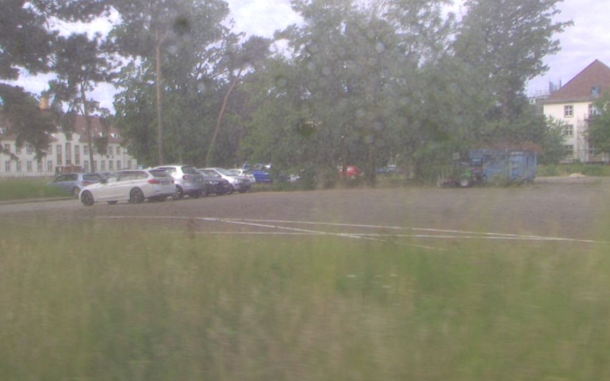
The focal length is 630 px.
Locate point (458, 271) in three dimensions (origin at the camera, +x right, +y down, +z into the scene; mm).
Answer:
(1219, 627, 5140)

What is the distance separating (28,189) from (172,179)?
1314 cm

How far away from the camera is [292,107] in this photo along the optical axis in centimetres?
3034

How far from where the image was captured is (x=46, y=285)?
15.2 feet

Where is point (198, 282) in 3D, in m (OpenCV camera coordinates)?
(-0.99, 0.83, 5.79)

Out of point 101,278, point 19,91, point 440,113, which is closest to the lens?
point 101,278

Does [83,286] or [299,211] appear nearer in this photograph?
[83,286]

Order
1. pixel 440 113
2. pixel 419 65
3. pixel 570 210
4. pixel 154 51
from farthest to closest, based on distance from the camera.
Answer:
1. pixel 419 65
2. pixel 440 113
3. pixel 154 51
4. pixel 570 210

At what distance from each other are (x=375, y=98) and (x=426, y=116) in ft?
21.5

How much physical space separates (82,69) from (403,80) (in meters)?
16.8

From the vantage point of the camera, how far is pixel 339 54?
28999mm

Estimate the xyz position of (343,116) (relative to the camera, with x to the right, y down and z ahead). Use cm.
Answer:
(180, -342, 3011)

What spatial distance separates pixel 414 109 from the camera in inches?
1084

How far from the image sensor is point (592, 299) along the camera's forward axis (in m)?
4.62

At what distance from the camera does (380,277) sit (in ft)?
17.8

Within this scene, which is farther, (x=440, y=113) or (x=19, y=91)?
(x=19, y=91)

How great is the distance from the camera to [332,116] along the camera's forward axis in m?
29.7

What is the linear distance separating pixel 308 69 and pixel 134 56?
12.5 metres

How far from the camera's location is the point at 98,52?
1778 centimetres

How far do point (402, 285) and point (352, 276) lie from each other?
53.0 inches

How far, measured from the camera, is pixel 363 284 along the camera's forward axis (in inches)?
207

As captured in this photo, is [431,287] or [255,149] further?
[255,149]

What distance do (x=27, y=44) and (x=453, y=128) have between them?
21.2m
